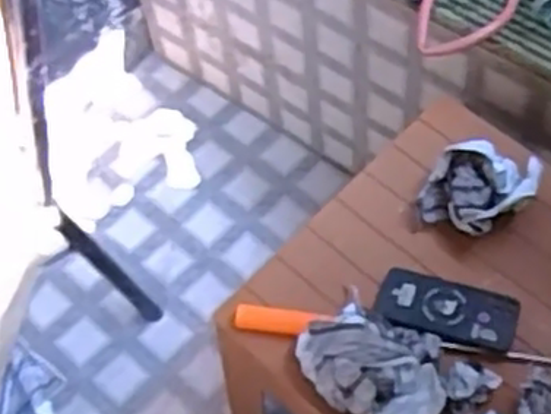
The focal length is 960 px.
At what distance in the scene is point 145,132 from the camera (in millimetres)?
1896

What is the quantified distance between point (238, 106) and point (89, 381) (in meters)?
0.613

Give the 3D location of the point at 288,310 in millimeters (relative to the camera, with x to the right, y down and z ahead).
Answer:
(16, 127, 1186)

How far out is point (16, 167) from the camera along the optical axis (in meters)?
1.278

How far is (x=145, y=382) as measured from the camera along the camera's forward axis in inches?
65.22

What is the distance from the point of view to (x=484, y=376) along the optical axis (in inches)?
43.57

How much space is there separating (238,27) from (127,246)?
0.444 meters

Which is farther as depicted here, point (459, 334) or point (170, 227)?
point (170, 227)

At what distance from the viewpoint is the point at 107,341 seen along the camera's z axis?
1.692 m

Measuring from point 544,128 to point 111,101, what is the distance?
0.928 m

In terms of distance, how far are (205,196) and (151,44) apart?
1.146 feet

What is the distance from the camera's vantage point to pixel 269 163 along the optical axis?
1888mm

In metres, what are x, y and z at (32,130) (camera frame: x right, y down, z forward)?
(-0.293, -0.092, 1.191)

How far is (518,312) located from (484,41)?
0.385 meters

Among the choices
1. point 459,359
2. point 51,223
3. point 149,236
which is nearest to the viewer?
point 459,359

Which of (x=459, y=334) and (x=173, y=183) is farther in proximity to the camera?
(x=173, y=183)

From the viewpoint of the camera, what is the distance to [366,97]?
5.210 feet

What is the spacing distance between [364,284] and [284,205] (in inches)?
24.47

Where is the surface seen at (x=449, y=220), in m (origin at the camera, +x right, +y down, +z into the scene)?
(0.225, 0.017, 1.233)

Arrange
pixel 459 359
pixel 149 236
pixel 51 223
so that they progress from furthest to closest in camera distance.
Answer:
pixel 149 236
pixel 51 223
pixel 459 359

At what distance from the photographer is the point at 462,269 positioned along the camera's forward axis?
4.006 ft

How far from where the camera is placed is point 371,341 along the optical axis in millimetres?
1063
